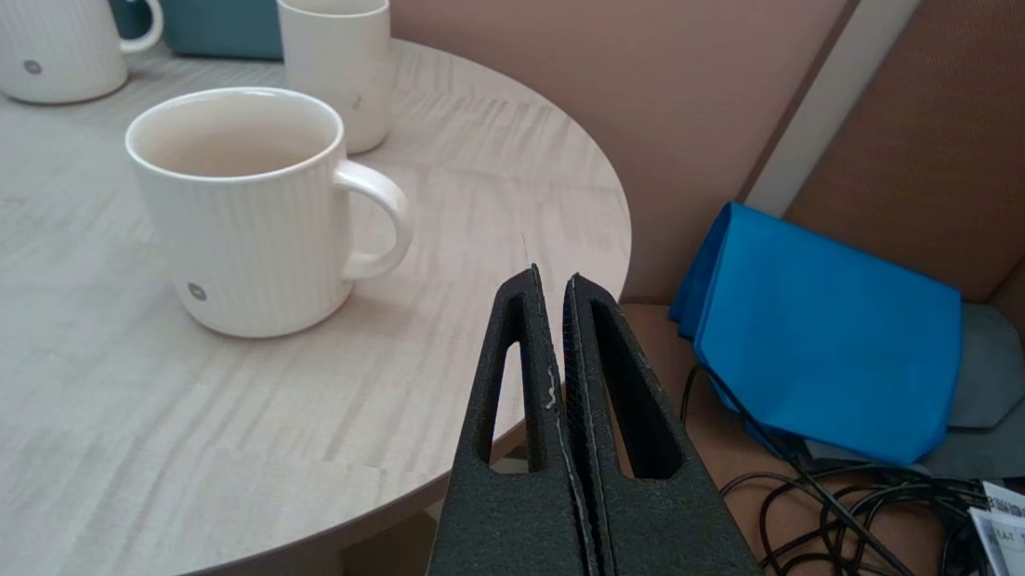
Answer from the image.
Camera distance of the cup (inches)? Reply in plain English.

About 9 in.

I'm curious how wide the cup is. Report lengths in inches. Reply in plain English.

Looks like 4 in.

